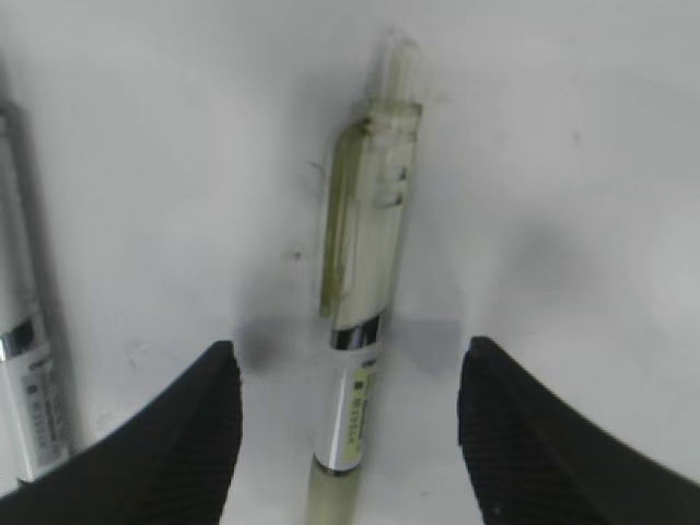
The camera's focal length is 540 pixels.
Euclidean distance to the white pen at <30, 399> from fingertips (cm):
7.0
